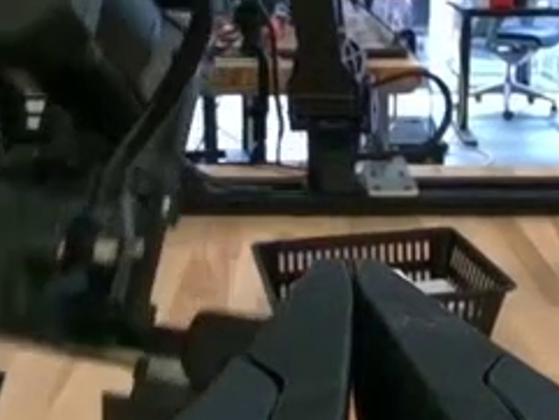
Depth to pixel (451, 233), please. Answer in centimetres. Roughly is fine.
56 cm.
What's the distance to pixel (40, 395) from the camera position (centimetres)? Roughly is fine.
46 cm.
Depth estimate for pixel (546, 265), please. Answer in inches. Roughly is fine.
25 in.
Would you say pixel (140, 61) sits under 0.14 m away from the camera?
No.
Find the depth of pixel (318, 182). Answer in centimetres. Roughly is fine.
76 cm.
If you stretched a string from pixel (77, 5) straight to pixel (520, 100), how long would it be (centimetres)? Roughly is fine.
427 cm.
